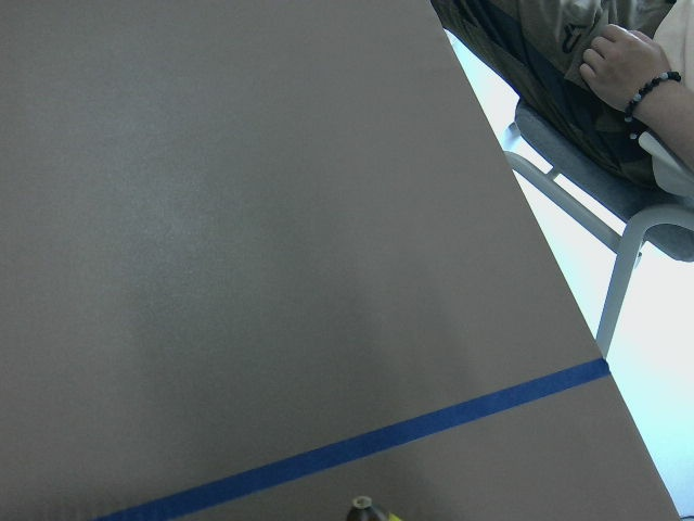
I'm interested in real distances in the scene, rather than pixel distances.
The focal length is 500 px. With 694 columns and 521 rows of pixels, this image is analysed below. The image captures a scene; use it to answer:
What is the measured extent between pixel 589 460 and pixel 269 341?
0.18 metres

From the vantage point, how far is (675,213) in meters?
0.77

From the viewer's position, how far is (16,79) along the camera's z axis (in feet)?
1.00

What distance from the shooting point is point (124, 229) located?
0.907 ft

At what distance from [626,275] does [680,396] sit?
0.42 meters

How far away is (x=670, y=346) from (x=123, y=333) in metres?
1.25

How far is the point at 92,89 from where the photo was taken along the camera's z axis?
31.0 centimetres

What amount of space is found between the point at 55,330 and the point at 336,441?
0.496 feet

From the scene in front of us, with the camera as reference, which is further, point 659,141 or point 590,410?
point 659,141

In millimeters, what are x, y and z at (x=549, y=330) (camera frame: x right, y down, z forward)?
(115, 41, 285)

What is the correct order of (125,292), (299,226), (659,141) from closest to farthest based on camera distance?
(125,292) < (299,226) < (659,141)

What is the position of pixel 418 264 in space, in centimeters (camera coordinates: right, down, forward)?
(4.1, 0.3, 29.1)

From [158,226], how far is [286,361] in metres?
0.10

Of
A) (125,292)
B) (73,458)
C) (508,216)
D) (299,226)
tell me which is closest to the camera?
(73,458)

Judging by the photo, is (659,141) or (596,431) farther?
(659,141)

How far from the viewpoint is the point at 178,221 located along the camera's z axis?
0.28m

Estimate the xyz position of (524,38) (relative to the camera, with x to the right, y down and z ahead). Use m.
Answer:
(0.283, -0.352, 0.800)

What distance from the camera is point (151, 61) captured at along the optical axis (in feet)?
1.06

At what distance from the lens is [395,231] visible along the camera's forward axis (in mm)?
297

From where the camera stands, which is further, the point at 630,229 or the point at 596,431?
the point at 630,229

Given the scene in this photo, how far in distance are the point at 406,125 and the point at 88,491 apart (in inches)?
10.59

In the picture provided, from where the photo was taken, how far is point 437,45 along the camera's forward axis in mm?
362

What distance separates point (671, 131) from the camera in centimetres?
66.3
